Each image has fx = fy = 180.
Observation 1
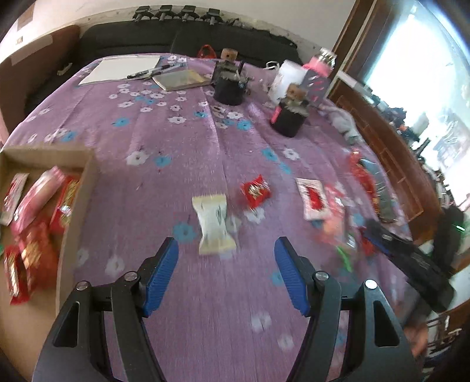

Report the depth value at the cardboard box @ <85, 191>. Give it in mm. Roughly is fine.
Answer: About 134 mm.
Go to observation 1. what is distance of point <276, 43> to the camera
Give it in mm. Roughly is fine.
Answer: About 1037 mm.
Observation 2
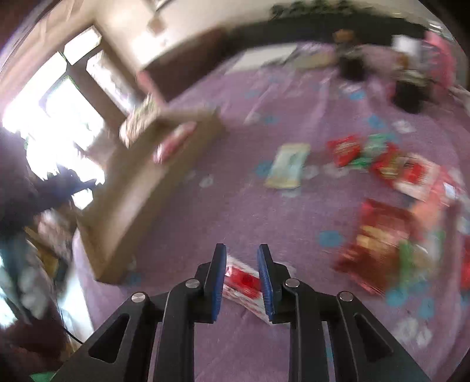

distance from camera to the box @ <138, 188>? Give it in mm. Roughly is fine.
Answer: About 279 mm.
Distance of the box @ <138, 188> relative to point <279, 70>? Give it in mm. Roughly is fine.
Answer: About 404 mm.
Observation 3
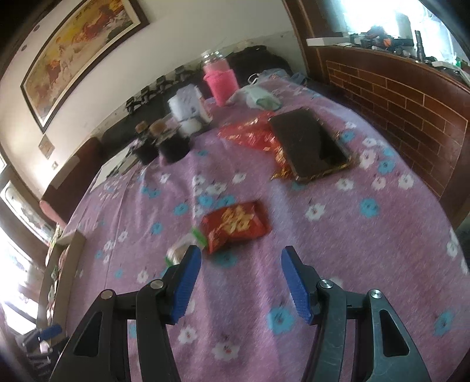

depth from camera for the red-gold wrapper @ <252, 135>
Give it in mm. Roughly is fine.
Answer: About 261 mm.
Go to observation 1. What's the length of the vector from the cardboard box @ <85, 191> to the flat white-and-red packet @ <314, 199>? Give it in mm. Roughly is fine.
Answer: About 265 mm.
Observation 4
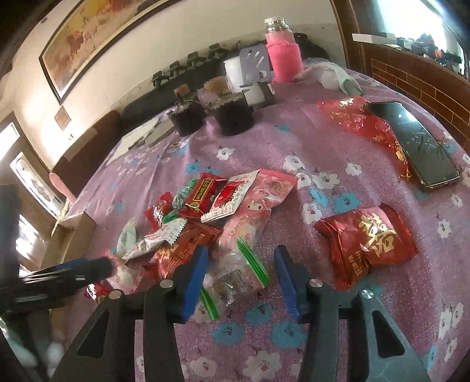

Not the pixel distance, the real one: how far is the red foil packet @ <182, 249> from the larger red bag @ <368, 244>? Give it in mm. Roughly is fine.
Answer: About 136 mm.
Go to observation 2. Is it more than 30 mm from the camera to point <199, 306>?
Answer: Yes.
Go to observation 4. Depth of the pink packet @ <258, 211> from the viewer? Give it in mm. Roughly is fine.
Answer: About 140 mm.
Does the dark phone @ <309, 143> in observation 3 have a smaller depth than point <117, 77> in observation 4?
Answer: Yes.
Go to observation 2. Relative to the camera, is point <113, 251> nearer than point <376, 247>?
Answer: No.
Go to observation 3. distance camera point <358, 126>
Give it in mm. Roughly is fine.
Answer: About 205 mm.
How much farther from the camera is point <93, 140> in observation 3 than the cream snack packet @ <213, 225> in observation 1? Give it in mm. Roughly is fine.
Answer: 1246 mm.
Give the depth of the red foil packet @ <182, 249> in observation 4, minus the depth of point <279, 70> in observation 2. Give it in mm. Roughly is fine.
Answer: -201 mm.
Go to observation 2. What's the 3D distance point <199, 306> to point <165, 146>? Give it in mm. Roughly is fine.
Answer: About 281 mm.
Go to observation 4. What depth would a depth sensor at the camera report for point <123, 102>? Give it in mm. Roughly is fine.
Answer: About 1380 mm.
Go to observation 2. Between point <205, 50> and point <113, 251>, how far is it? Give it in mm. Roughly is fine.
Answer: About 1682 mm.
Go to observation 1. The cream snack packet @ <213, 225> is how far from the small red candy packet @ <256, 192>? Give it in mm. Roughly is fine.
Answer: About 65 mm.
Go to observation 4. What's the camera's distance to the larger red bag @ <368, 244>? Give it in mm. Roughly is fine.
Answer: About 89 mm.
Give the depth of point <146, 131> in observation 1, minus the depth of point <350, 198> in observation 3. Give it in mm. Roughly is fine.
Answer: 59 mm.
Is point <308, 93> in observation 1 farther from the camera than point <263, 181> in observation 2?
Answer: Yes.
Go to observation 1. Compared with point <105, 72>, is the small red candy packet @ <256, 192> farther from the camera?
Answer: No.
